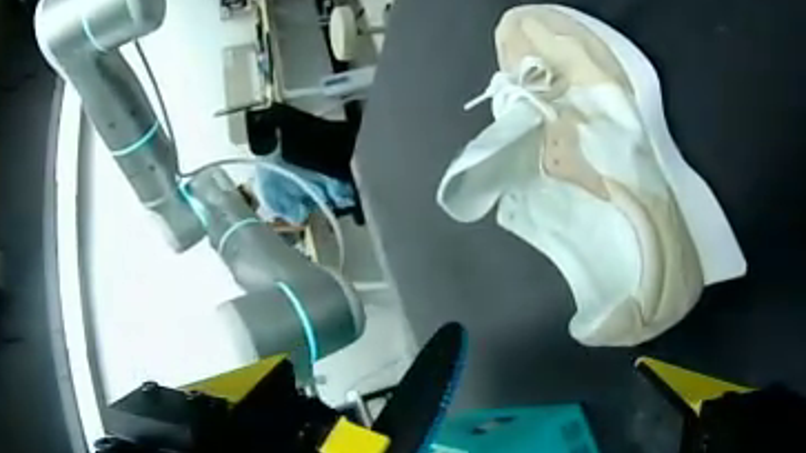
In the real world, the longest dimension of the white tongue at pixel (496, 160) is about 3 inches.
